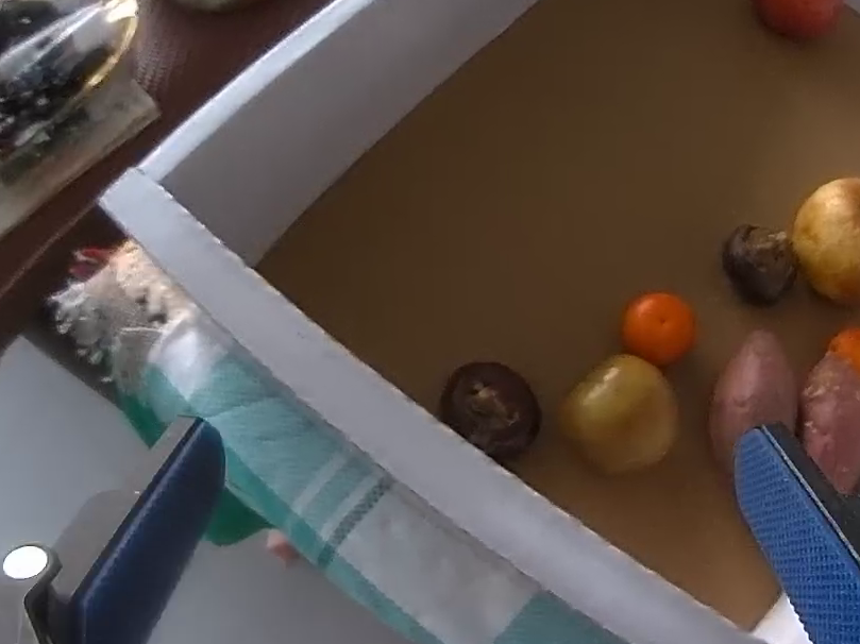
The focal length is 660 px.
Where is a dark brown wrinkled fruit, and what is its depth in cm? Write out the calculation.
Position in the image: (492, 408)
Endpoints: (450, 376), (535, 439)
Span in pixels = √((535 - 450)² + (439 - 376)²) = 106 px
True span ≈ 4.3 cm
Depth = focal length × true span / span in pixels = 660 × 4.3 / 106 = 26.8 cm
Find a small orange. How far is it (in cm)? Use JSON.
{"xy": [657, 326], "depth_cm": 27.3}
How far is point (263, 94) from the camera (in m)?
0.243
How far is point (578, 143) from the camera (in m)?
0.349
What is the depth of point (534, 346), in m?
0.291
